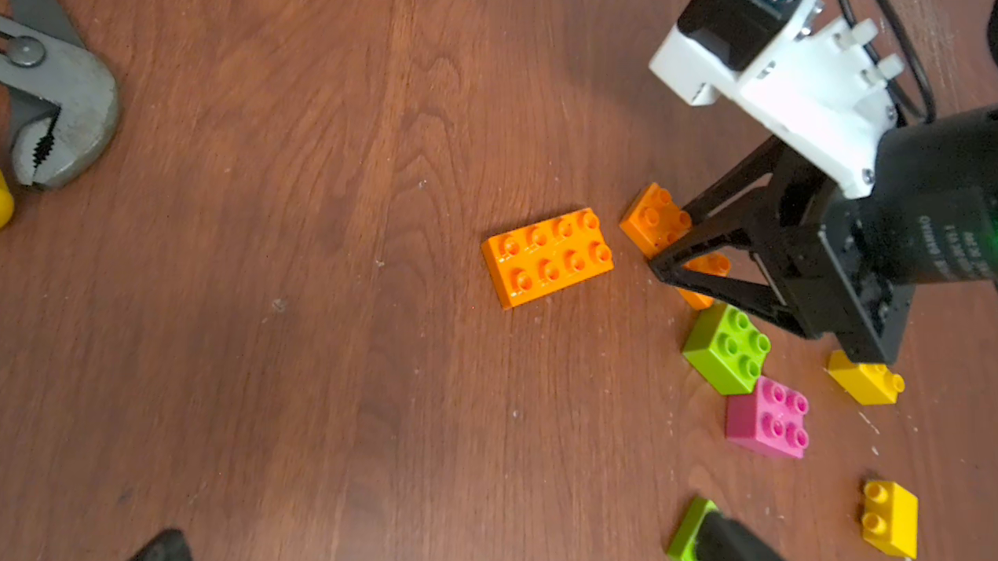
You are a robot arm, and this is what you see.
Looking from the camera, where would a wedge on the pink brick located at (x=766, y=415) stop it from drifting sideways into the orange brick located at (x=552, y=254), right or left?
Answer:
left
If the small lime green brick located at (x=725, y=350) and the orange brick located at (x=552, y=254) were swept leftward together in the camera's view, which of the small lime green brick located at (x=725, y=350) or the orange brick located at (x=552, y=254) would be at the back, liable to be bumped from behind?
Answer:
the small lime green brick
Which direction, right or left, would the pink brick located at (x=766, y=415) travel in this view if relocated farther from the gripper on the same side?
Answer:
right
Nudging the small lime green brick located at (x=725, y=350) sideways with fingers on its left side in the camera's view: toward the gripper or away from the gripper?
Answer:
away from the gripper
